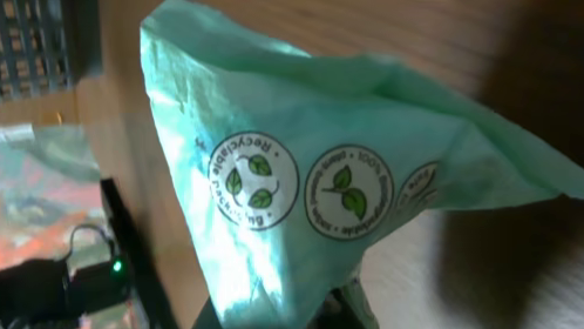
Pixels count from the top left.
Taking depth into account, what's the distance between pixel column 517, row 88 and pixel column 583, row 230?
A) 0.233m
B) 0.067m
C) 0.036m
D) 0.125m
C
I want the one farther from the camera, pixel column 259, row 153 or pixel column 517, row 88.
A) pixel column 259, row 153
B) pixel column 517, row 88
B
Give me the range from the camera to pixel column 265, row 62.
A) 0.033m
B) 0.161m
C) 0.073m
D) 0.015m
C
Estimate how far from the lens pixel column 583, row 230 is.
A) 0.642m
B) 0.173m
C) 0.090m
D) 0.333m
C
